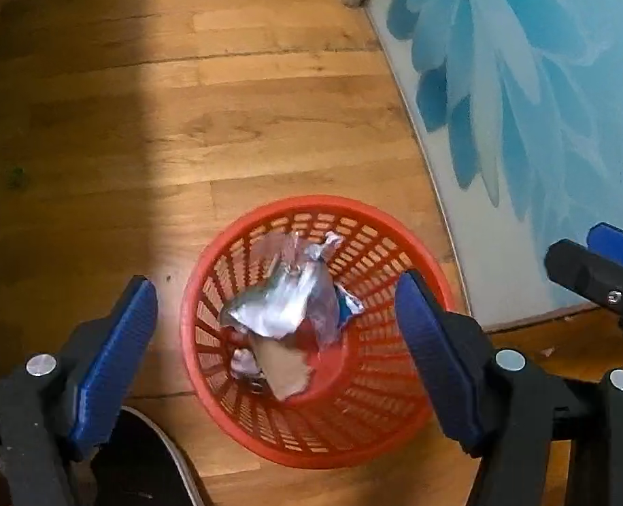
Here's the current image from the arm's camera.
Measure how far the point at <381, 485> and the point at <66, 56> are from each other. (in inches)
Approx. 36.8 in.
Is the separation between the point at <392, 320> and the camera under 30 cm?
No.
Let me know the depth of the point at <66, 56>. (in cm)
Approx. 63.2 cm.
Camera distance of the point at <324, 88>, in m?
Approx. 0.734 m.
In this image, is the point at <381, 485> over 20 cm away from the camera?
Yes.
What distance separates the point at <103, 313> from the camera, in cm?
Approx. 55.6 cm.
